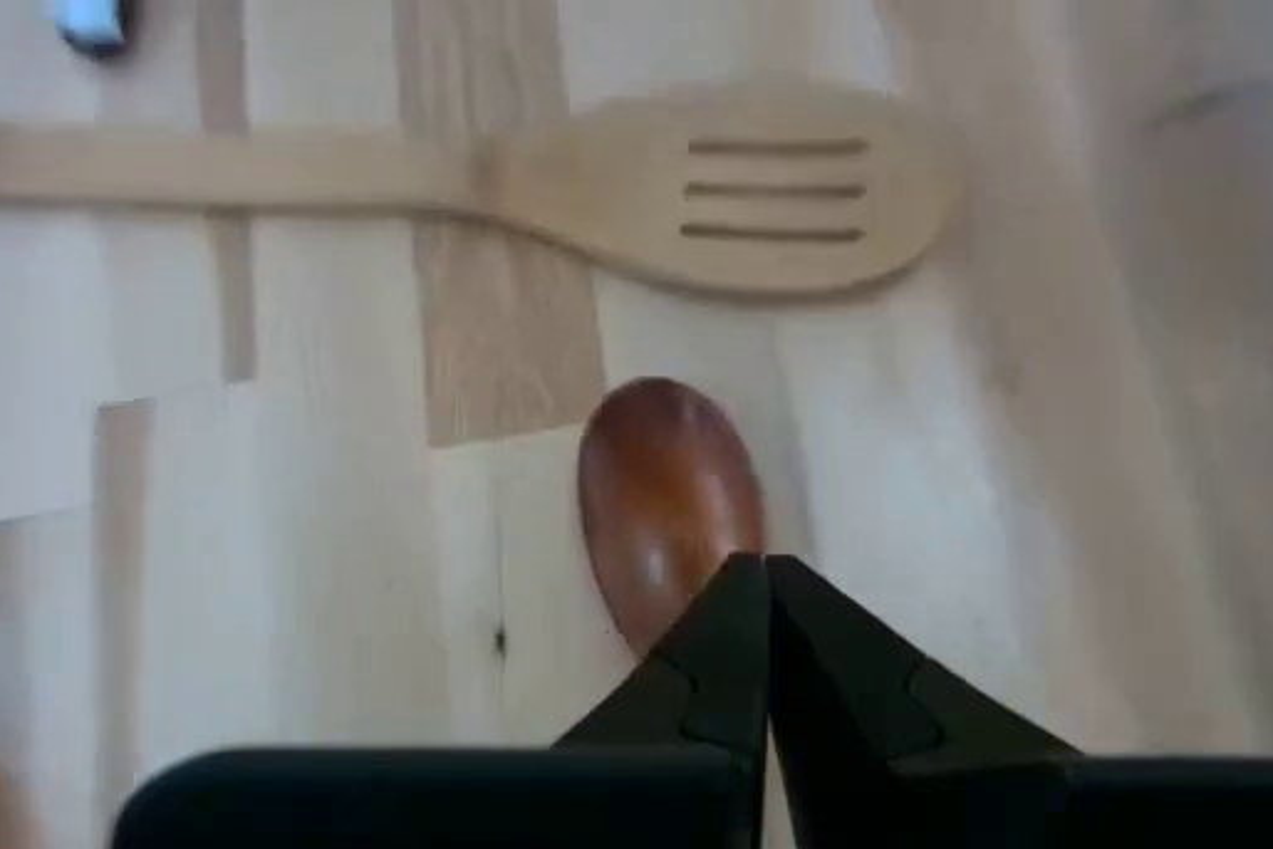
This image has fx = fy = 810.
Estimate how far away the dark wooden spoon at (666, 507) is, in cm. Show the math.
True size ≈ 4.0 cm
Endpoints: (584, 535), (756, 478)
Apparent size = √((756 - 584)² + (535 - 478)²) = 181 px
Distance = focal length × true size / apparent size = 810 × 4.0 / 181 = 17.9 cm
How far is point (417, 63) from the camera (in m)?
0.223
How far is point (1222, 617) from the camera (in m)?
0.182
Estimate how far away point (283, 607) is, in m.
0.195
